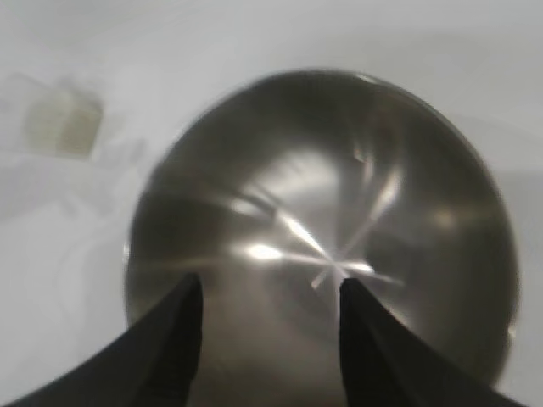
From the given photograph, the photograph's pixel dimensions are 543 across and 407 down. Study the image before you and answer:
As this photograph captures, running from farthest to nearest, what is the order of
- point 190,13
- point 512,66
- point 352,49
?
point 190,13 → point 352,49 → point 512,66

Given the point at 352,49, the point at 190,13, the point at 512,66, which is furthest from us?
the point at 190,13

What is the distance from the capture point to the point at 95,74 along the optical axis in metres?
0.44

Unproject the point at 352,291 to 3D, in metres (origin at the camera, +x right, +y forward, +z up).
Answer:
(0.020, 0.113, -0.025)

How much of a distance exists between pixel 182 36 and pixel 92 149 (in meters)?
0.14

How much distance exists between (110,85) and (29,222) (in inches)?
6.29

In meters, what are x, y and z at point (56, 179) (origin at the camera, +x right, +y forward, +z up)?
(-0.216, 0.434, 0.015)

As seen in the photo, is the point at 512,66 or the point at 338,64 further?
the point at 338,64

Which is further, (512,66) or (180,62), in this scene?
(180,62)

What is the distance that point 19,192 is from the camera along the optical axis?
455 mm

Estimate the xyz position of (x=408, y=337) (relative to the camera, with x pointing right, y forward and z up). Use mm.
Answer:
(27, 88, -29)

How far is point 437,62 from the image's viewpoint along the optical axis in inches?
12.54

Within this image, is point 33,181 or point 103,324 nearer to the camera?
point 103,324

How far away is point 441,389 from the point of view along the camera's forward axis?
0.07 metres

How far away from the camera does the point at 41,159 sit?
1.475 feet

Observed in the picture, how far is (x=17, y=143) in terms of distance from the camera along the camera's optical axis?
0.42 m

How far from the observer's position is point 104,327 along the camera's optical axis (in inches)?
14.70

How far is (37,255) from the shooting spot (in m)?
0.42

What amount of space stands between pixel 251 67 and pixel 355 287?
0.962 ft

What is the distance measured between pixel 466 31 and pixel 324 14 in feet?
0.38

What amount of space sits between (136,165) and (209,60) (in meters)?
0.12

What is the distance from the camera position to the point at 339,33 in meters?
0.36

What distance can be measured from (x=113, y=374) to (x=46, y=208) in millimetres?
411
